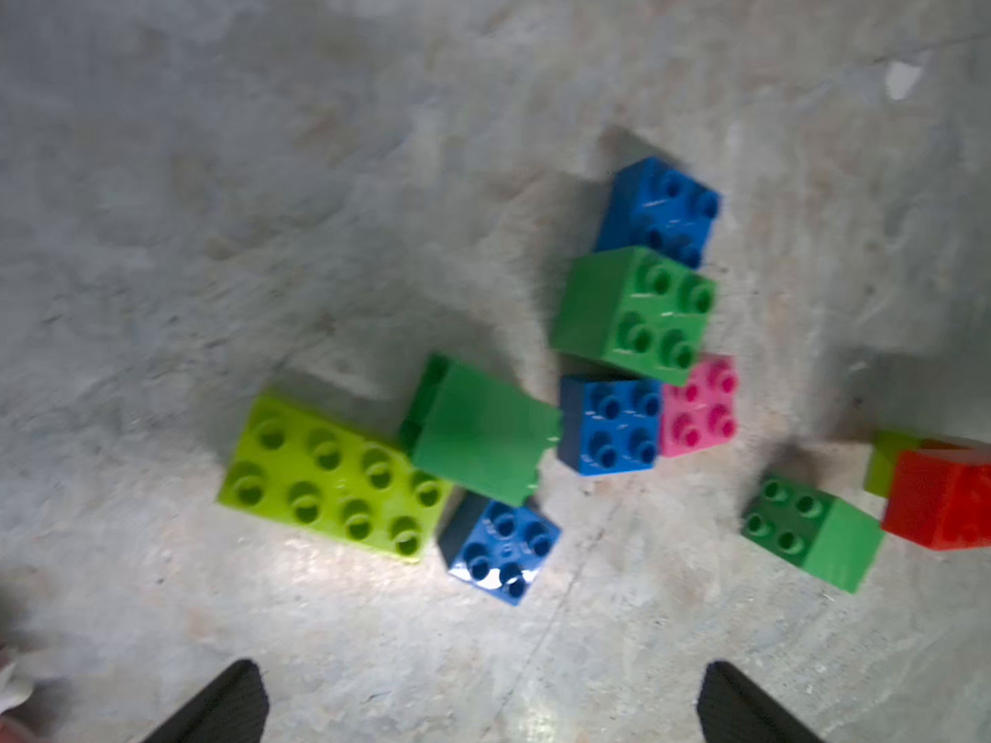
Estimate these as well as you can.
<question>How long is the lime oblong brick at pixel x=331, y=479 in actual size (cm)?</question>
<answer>6.3</answer>
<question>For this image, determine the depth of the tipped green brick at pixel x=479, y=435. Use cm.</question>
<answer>13.6</answer>
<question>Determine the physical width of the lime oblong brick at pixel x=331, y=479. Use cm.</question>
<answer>3.1</answer>
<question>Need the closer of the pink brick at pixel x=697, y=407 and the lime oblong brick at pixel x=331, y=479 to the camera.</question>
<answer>lime oblong brick</answer>
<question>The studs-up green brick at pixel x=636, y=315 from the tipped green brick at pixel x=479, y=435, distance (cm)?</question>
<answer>5.7</answer>
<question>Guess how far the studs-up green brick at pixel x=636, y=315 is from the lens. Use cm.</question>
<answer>13.6</answer>
